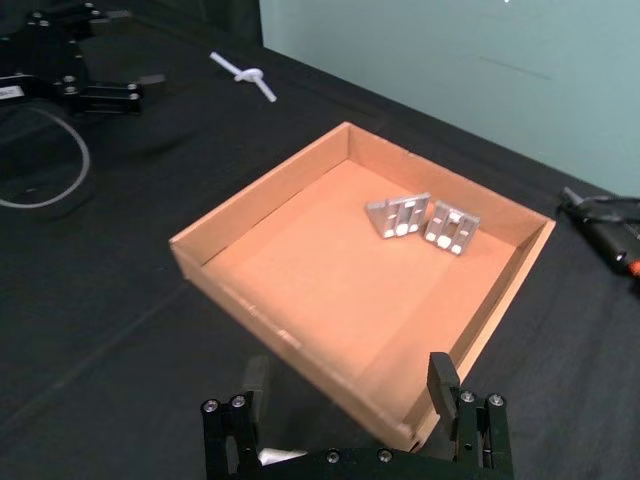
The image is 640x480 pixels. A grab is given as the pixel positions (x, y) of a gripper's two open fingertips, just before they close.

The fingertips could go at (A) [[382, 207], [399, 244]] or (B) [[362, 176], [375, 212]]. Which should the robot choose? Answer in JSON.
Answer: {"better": "A", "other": "finger_hits_object"}

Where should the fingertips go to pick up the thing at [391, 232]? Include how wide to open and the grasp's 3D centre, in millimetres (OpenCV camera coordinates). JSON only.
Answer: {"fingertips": [[364, 186], [399, 247]], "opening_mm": 73, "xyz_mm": [51, -22, 330]}

